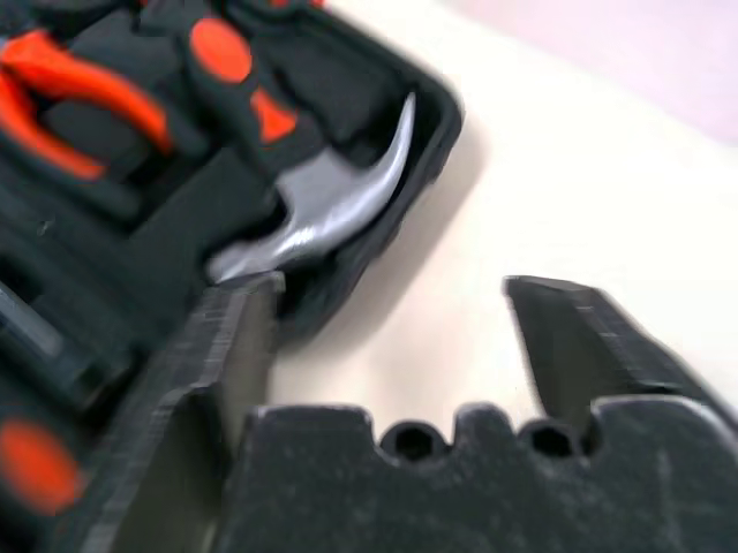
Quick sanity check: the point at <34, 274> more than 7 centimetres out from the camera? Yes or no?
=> Yes.
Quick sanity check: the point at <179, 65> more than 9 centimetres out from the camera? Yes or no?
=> Yes.
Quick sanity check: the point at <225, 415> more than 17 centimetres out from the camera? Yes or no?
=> No.
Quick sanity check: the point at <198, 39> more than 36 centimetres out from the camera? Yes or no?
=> No.
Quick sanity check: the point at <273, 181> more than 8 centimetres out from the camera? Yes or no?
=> Yes.
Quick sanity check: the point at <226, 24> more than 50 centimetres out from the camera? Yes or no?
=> No.
